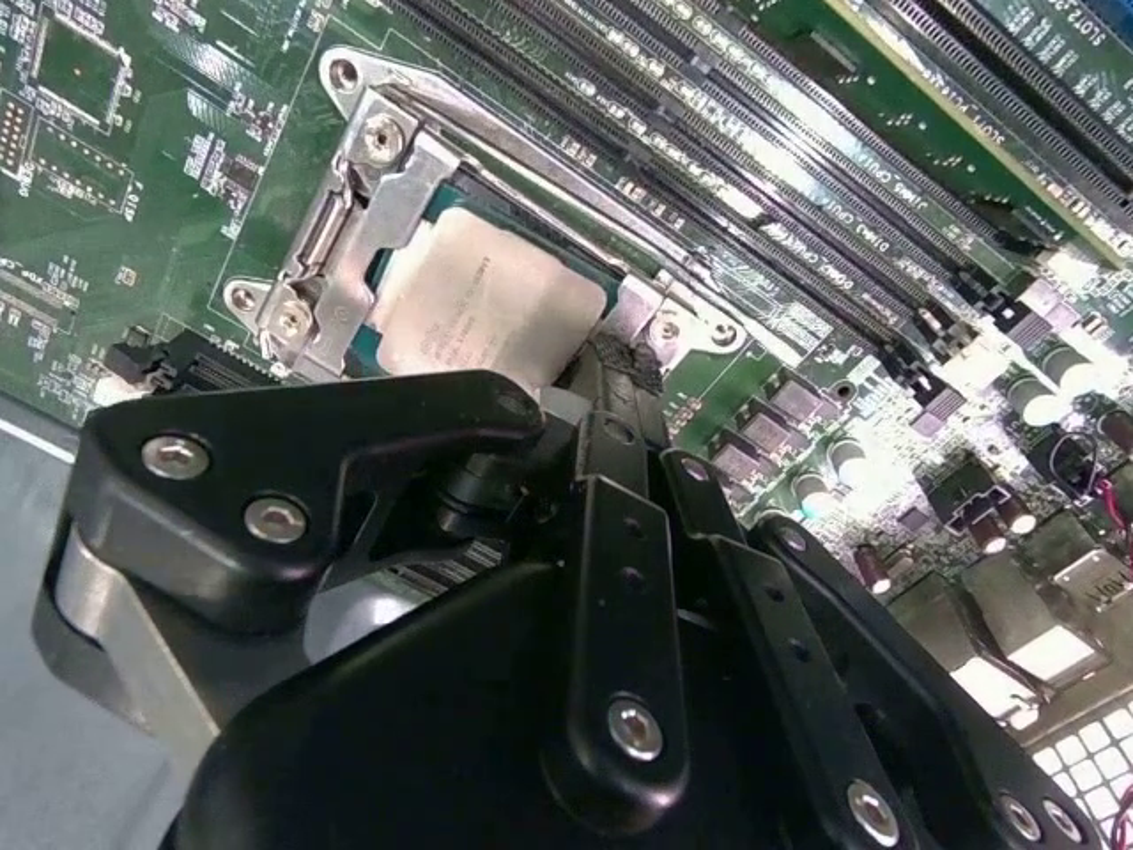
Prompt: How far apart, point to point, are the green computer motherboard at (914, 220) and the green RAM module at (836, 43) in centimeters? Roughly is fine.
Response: ~5 cm

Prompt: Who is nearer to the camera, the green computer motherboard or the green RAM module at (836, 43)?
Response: the green RAM module

